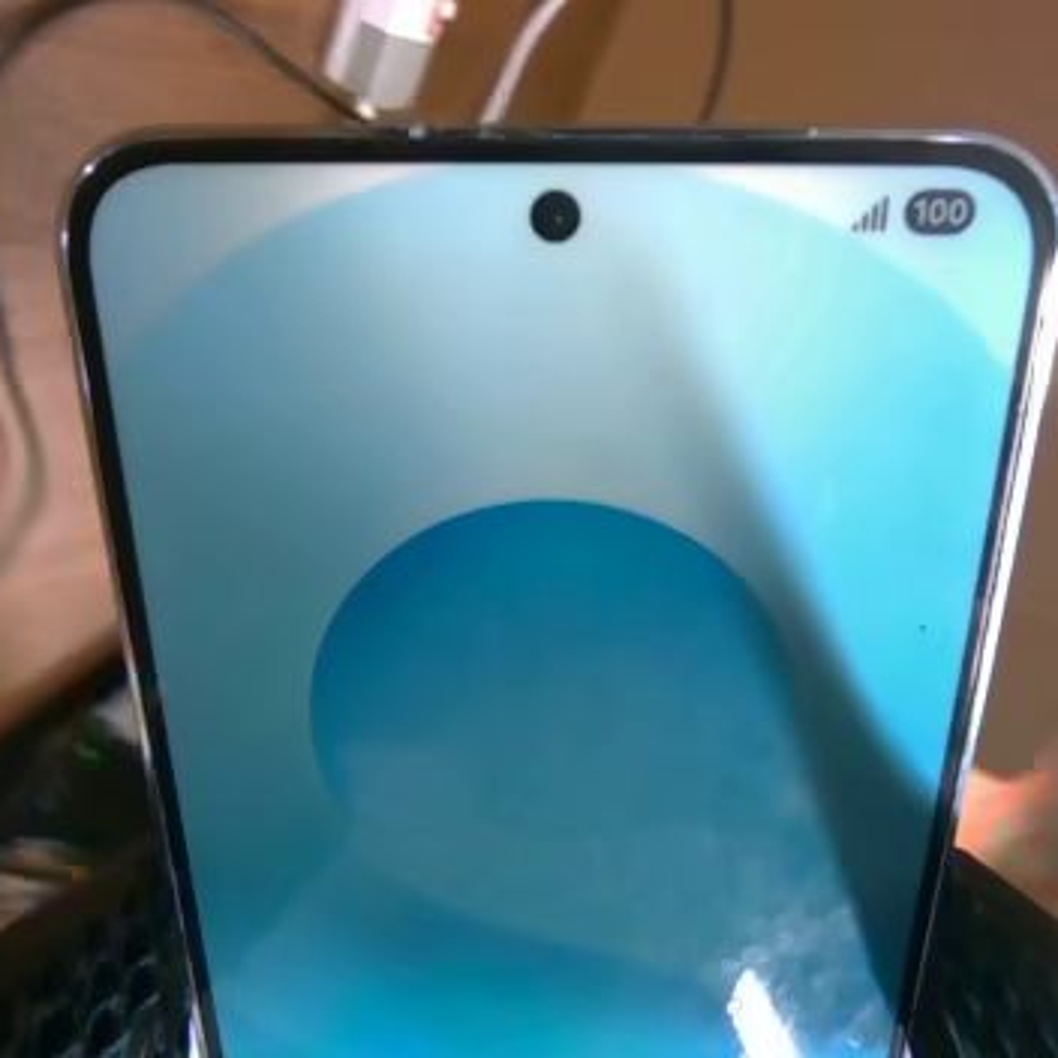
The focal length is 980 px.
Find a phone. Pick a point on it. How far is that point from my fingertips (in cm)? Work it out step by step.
Where the fingertips would meet: at (545, 888), depth ≈ 9.5 cm
Phone: at (563, 401), depth ≈ 7.2 cm
Forward = object depth - fingertip depth = 7.2 - 9.5 = -2.3 cm
Right of the fingertips ≈ 0.2 cm
Down from the fingertips ≈ -4.4 cm
Distance = √(forward² + right² + down²) = √((-2.3)² + 0.2² + (-4.4)²) = 5.0 cm
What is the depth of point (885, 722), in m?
0.081
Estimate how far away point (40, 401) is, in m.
0.367
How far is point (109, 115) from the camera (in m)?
0.320
